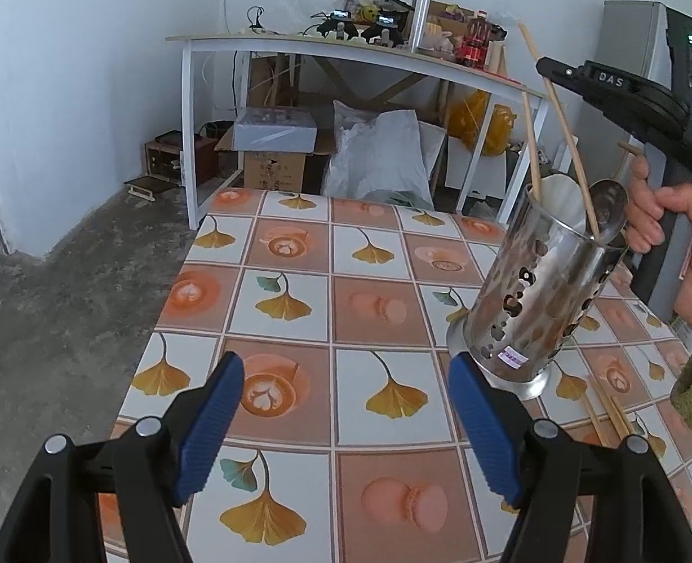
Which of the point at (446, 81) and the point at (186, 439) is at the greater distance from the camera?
point at (446, 81)
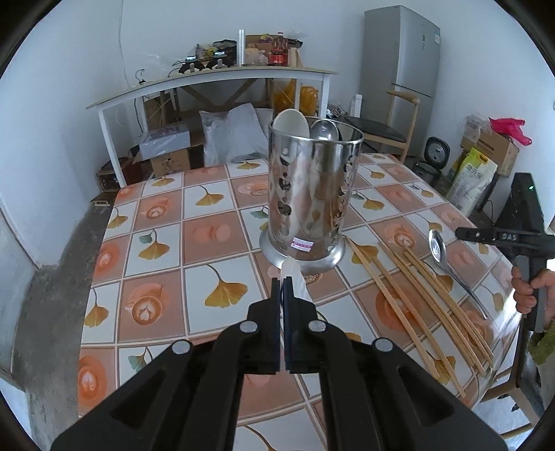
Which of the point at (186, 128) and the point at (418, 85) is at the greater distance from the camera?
point at (418, 85)
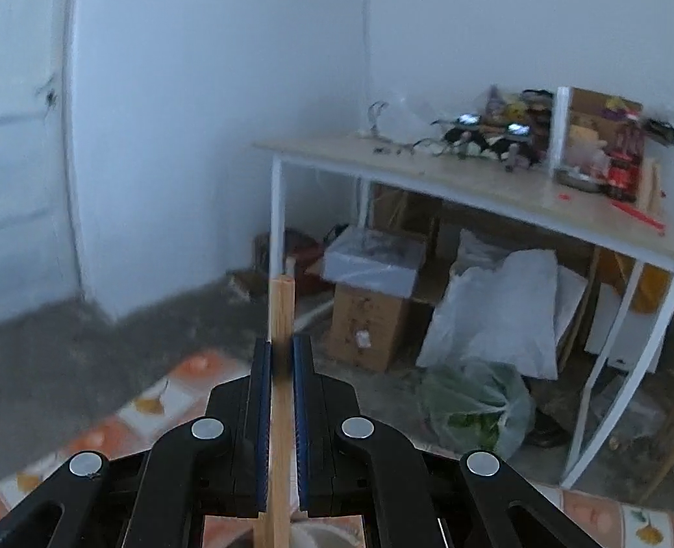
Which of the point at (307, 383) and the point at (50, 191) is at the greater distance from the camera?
point at (50, 191)
